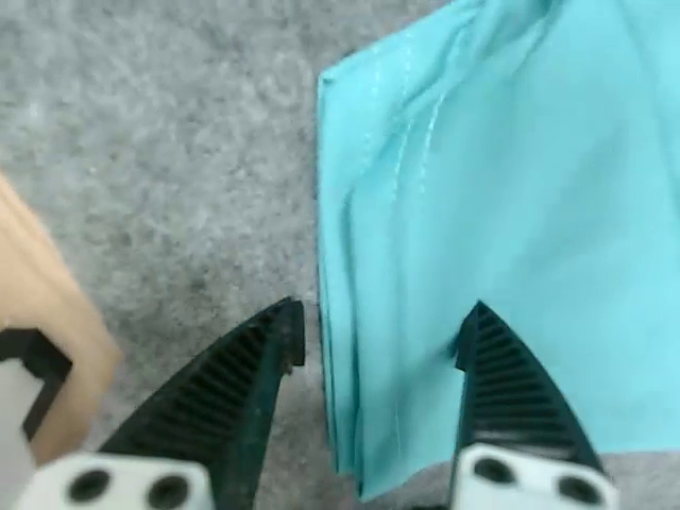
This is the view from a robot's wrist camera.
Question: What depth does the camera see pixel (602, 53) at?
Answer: I'd say 106 mm.

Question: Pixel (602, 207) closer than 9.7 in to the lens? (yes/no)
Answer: Yes.

